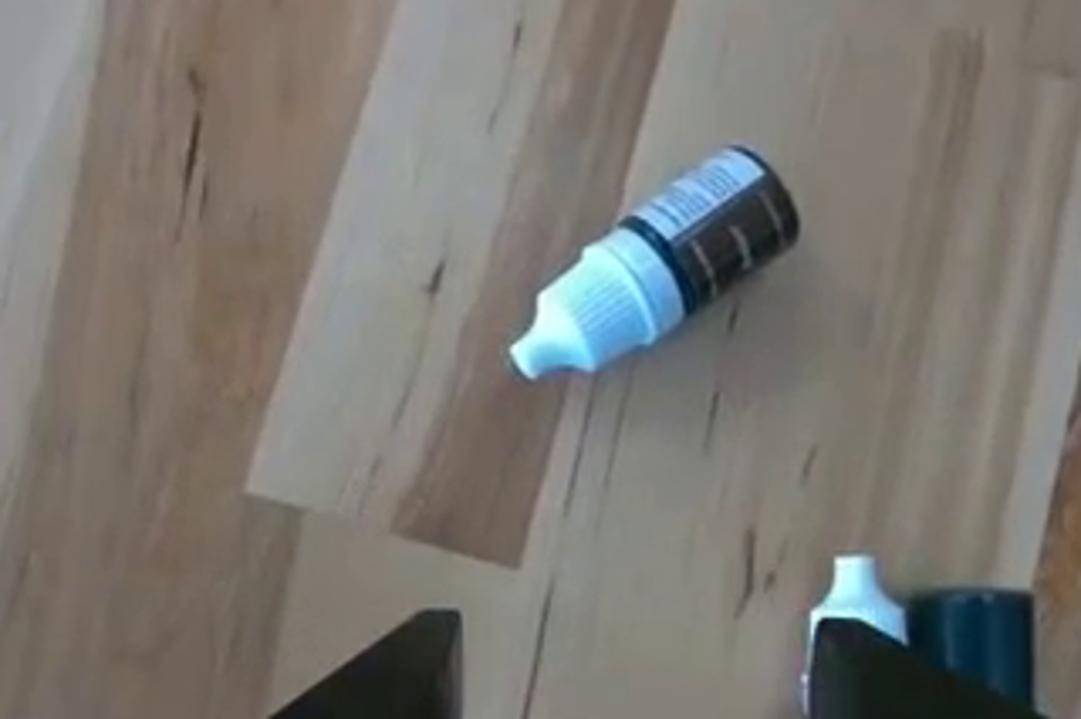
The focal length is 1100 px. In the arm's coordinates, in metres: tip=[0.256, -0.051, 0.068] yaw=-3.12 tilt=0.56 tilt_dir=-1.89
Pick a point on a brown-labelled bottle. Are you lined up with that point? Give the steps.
Brown-labelled bottle: at (653, 254)
Where the gripper would land: (538, 674)
Gap right in the picture ≈ 0.013 m
Gap up in the picture ≈ 0.063 m
Picture right, in the arm's axes = (cos(yaw), sin(yaw)) = (cos(-3.12), sin(-3.12)) = (-1.000, -0.022)
Picture up, in the arm's axes = (-sin(yaw), cos(yaw)) = (0.022, -1.000)
Move = gap right × picture right + gap up × picture up = 0.013 × (-1.000, -0.022) + 0.063 × (0.022, -1.000) = (-0.012, -0.063) m
Goal = tip + move = (0.256, -0.051) + (-0.012, -0.063) = (0.244, -0.114) m
Distance to move = √((-0.012)² + (-0.063)²) = 0.064 m
Lined up (within 0.02 m)? 0.064 ≥ 0.02, so no
